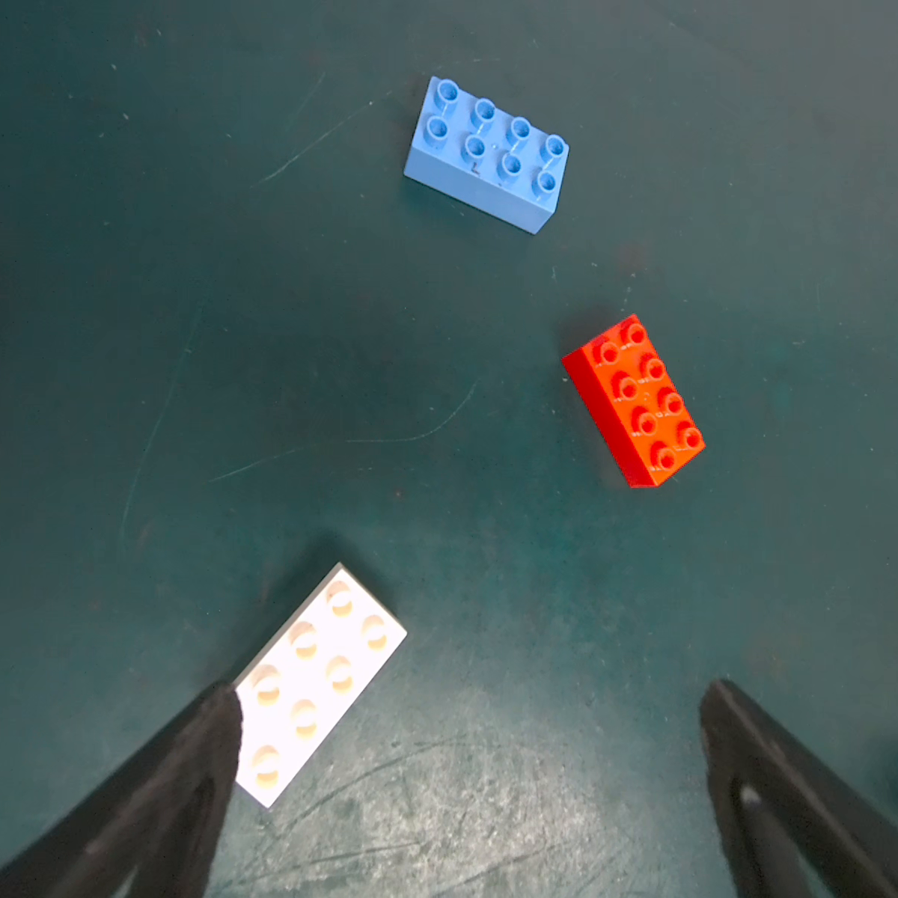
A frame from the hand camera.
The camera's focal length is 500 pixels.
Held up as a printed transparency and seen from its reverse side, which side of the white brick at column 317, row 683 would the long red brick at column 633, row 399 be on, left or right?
left
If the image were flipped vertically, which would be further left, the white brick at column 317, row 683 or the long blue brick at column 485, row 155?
the white brick
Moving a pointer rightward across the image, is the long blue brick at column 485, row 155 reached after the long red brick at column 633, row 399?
no
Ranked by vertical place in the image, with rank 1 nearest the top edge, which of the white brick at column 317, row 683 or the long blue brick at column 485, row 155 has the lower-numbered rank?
the long blue brick
